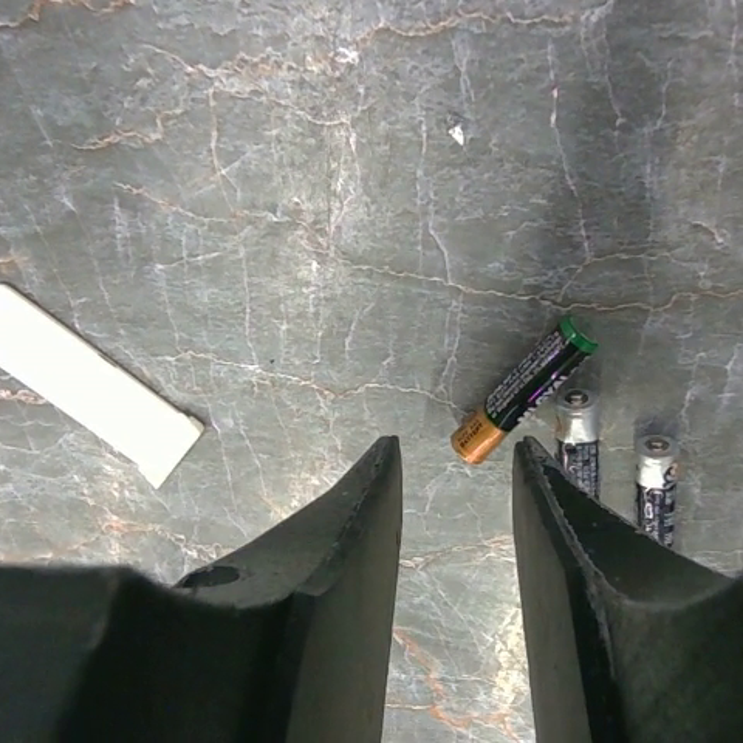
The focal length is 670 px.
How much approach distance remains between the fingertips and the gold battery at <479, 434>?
6 millimeters
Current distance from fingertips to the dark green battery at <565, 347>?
33 millimeters
